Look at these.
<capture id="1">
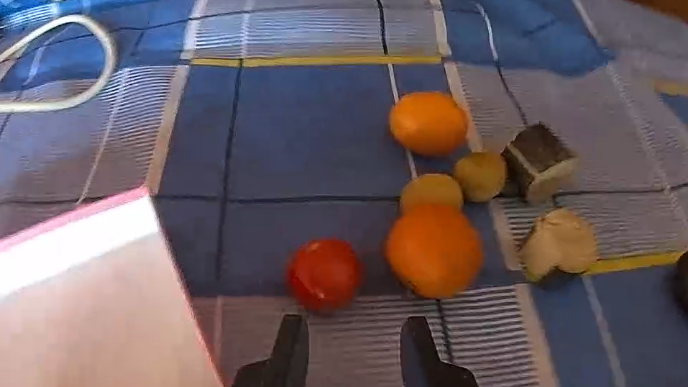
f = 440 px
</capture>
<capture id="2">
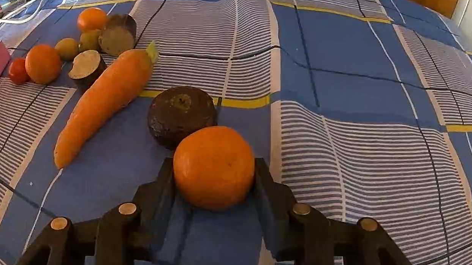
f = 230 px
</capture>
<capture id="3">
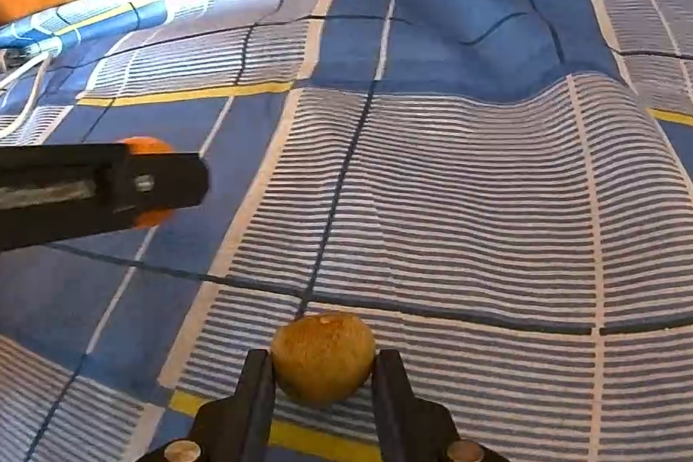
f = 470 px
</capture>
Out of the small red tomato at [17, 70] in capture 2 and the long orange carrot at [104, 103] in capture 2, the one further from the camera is the small red tomato.
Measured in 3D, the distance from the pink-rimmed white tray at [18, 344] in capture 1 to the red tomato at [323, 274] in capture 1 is 14 centimetres.
